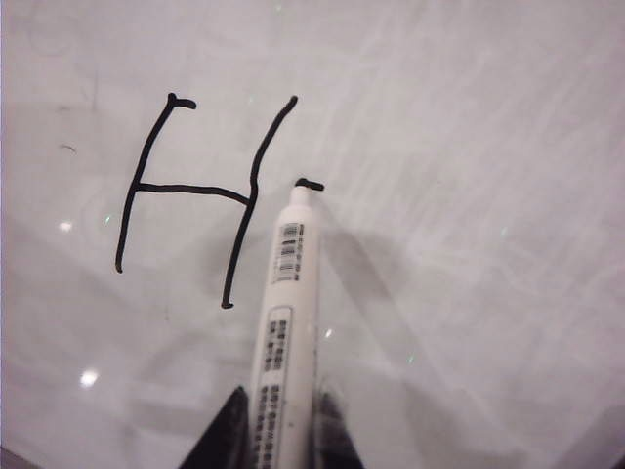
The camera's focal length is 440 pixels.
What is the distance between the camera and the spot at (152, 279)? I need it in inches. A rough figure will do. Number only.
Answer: 8
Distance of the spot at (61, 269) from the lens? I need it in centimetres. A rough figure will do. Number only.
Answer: 21
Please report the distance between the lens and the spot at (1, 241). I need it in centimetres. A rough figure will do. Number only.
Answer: 21
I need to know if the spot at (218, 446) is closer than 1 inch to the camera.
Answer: no
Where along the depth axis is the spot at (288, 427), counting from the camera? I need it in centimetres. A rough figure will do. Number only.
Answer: 9
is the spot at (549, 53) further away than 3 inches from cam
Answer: yes
